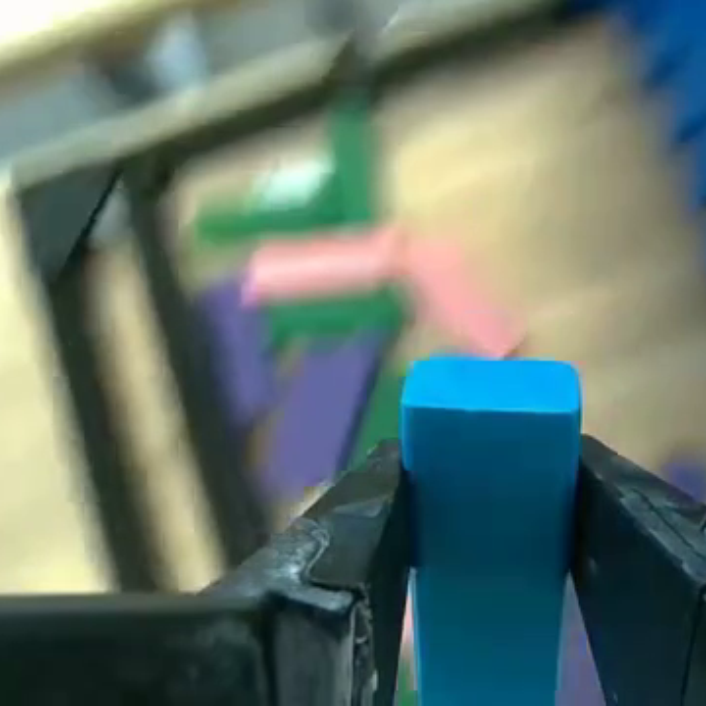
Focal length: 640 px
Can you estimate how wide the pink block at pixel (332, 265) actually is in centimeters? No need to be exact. 3
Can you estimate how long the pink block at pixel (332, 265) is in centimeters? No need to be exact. 8
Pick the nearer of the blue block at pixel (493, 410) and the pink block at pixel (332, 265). blue block
